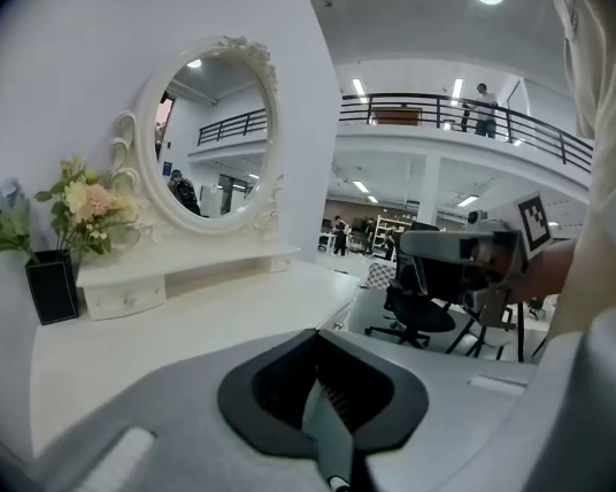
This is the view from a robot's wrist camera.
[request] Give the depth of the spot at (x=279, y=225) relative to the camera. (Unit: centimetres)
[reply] 84.5 centimetres
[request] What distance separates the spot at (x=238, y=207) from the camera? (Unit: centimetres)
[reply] 63.5 centimetres
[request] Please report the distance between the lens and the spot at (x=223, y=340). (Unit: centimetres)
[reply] 28.9 centimetres
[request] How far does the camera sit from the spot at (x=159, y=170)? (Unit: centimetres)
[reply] 34.4 centimetres
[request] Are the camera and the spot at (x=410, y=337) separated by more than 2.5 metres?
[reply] No
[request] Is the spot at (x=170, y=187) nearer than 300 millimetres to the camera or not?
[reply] No
